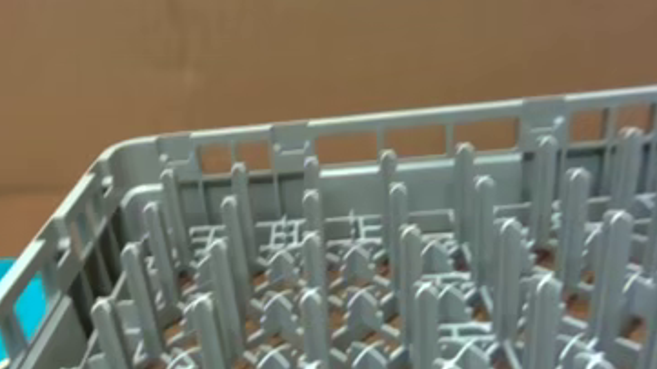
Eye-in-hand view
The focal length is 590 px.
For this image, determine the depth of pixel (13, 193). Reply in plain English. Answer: The camera sees pixel (13, 193) at a depth of 65.0 centimetres.
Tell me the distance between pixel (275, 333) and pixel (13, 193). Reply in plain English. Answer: The distance of pixel (275, 333) from pixel (13, 193) is about 44.0 centimetres.
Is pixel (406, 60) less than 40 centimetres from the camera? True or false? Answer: False
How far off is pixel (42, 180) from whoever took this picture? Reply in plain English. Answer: The distance from the camera to pixel (42, 180) is 64.7 centimetres.
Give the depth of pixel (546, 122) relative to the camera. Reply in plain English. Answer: The distance from the camera to pixel (546, 122) is 47.5 centimetres.
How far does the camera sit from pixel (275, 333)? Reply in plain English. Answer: The camera is separated from pixel (275, 333) by 38.2 centimetres.
